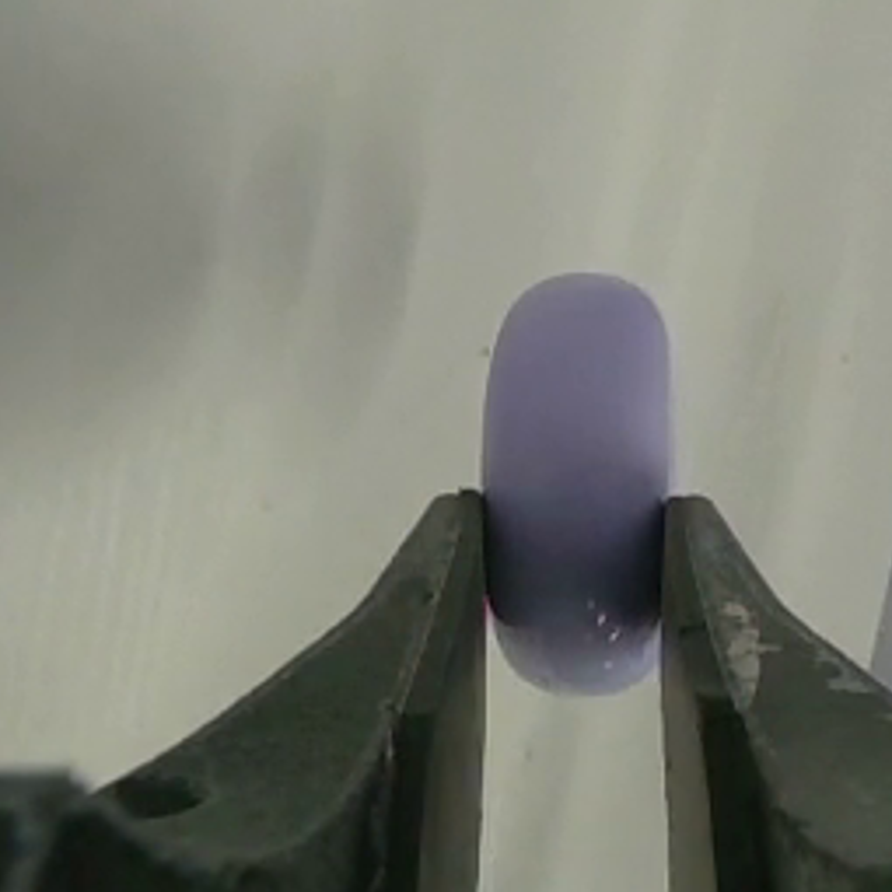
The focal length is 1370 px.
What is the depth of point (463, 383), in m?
0.241
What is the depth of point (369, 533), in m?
0.224
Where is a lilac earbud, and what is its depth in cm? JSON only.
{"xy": [578, 432], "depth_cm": 13.9}
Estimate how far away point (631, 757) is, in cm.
37.1
